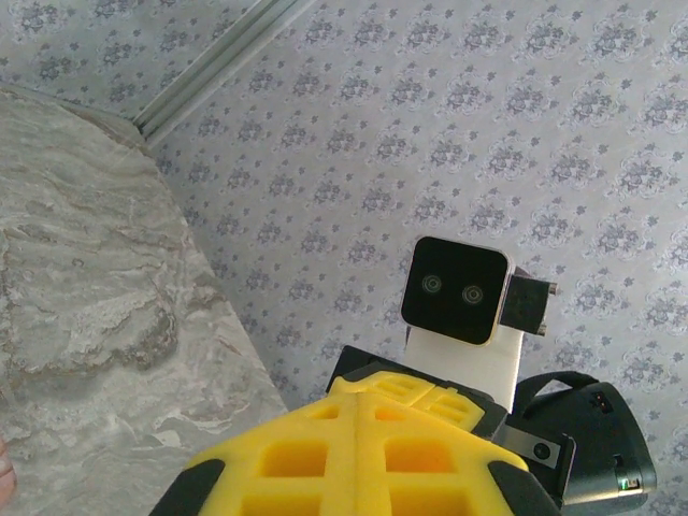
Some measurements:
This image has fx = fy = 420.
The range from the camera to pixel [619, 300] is 56.1 cm.
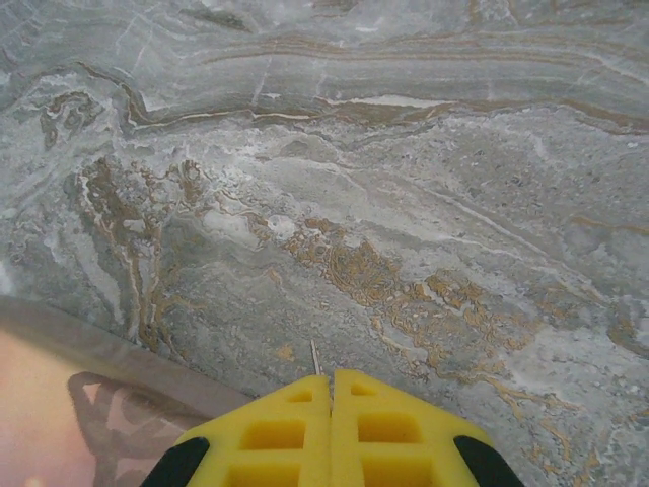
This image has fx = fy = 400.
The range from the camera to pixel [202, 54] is 27.1 cm.
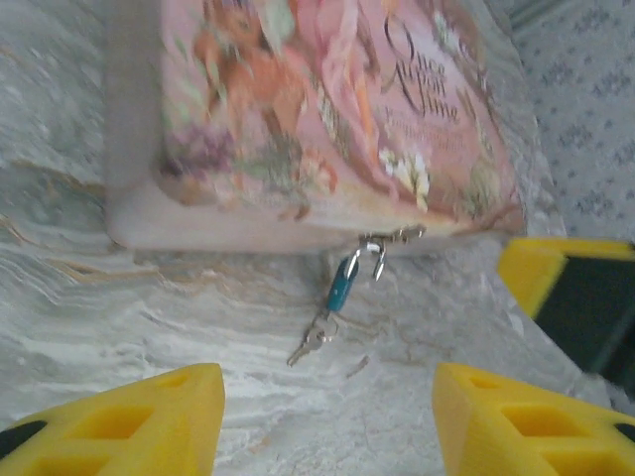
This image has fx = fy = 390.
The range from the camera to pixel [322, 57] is 16.8 cm.
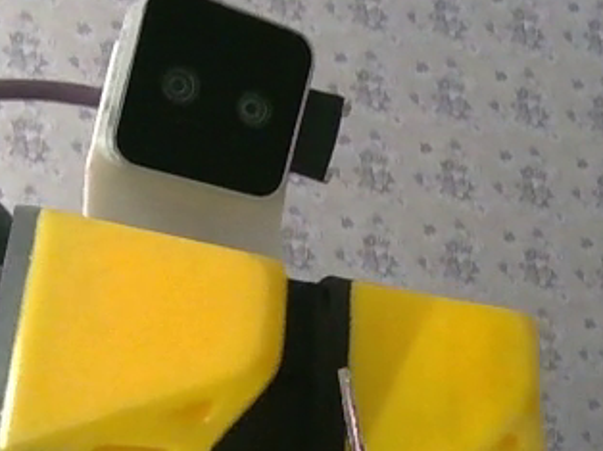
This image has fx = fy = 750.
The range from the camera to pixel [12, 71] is 76.3 cm.
